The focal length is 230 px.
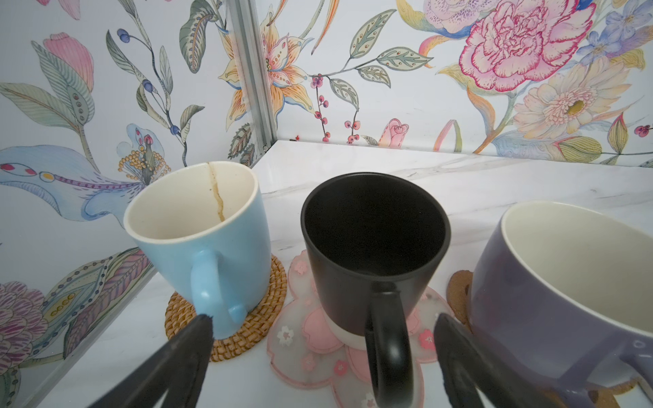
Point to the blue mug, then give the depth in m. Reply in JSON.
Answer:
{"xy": [219, 240], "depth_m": 0.132}

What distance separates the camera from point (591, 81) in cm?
35.2

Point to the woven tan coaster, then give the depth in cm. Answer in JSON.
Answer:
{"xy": [269, 307], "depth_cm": 20.3}

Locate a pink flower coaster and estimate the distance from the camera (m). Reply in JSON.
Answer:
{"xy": [310, 336], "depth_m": 0.186}

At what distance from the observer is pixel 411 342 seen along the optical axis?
0.592 feet

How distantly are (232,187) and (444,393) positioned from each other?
0.212 m

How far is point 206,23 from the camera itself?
35.0cm

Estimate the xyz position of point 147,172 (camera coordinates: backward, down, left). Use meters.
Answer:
(-0.292, -0.031, 0.224)

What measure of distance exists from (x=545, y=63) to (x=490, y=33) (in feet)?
0.314

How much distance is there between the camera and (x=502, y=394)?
61mm

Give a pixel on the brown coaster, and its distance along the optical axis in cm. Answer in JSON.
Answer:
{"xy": [458, 293], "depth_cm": 20.6}

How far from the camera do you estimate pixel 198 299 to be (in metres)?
0.112

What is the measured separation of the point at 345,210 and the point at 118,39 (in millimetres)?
297

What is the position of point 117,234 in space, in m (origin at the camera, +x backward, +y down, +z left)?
(-0.266, 0.039, 0.240)

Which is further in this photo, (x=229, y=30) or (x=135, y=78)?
(x=229, y=30)

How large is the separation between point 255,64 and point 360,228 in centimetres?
39.5

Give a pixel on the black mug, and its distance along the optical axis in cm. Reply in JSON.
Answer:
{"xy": [353, 275], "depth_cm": 10.3}

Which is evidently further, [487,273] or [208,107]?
[208,107]

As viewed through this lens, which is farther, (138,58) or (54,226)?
(138,58)

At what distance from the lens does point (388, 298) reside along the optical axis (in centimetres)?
10.8

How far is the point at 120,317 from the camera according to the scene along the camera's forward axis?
207 mm

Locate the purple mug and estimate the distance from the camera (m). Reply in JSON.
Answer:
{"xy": [530, 300], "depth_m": 0.124}

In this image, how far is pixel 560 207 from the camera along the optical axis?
0.159 meters
